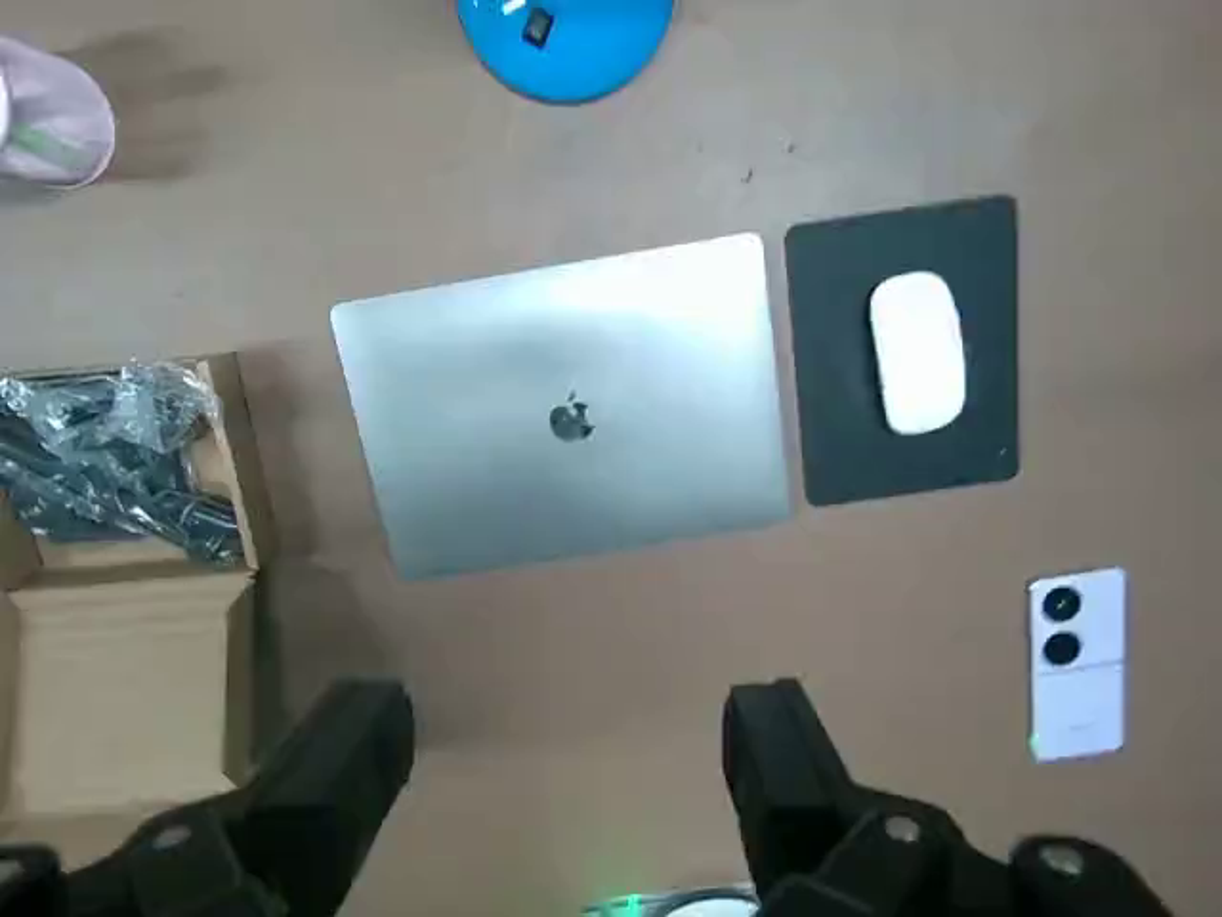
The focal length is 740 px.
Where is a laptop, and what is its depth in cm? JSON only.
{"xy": [569, 409], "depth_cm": 53.8}
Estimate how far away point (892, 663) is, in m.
0.598
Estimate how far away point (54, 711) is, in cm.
52.2
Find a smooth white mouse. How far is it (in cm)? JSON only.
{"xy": [913, 316], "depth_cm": 50.7}
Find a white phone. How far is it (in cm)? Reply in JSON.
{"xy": [1075, 610], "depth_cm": 58.6}
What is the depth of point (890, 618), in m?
0.588
